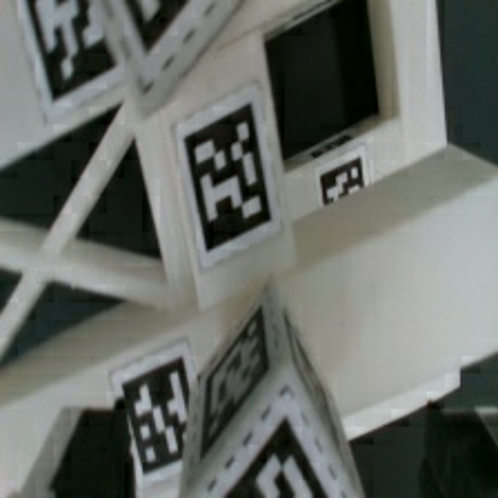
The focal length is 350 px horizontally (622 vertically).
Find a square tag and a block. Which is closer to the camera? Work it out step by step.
Square tag: pixel (230, 183), depth ≈ 10.4 cm
Block: pixel (263, 423), depth ≈ 7.4 cm
Comparison: 7.4 < 10.4
Closer to the camera: block
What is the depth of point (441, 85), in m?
0.171
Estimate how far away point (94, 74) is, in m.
0.098
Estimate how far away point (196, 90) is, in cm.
9.9
